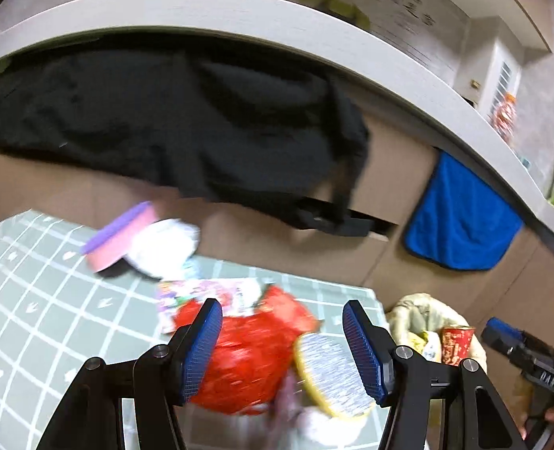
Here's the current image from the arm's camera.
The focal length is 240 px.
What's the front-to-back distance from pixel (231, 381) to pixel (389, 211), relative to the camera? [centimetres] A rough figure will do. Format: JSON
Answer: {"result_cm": 17}
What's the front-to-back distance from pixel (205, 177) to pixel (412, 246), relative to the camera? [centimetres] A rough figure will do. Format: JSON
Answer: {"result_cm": 8}
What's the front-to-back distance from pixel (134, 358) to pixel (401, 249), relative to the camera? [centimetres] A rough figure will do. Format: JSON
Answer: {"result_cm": 18}
